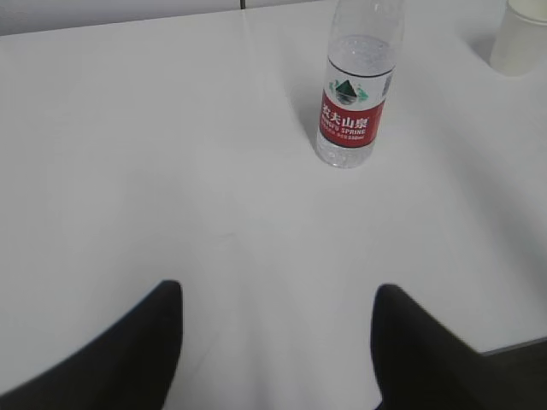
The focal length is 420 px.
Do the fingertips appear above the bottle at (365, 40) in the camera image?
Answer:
no
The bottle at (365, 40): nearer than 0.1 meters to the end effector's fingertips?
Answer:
no
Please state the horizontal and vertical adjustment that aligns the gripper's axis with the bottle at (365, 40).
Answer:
right by 0.069 meters / up by 0.064 meters
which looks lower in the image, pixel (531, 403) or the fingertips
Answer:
pixel (531, 403)
